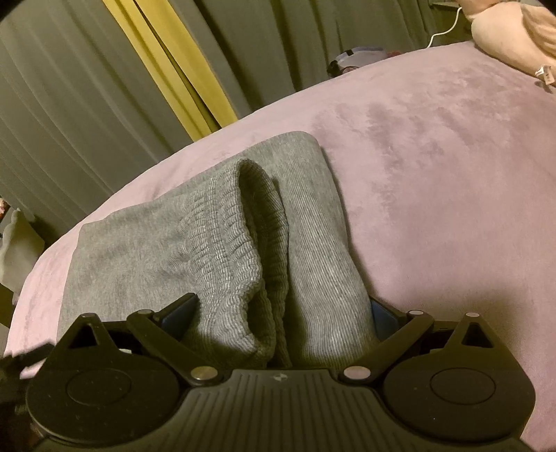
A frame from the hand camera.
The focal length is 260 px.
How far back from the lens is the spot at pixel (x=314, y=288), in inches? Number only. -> 5.7
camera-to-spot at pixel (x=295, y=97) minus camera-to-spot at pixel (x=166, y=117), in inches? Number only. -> -23.7
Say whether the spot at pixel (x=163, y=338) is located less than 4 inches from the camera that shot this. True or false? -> True.
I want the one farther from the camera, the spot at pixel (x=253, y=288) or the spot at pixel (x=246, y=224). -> spot at pixel (x=246, y=224)
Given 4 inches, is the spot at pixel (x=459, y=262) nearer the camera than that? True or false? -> False.
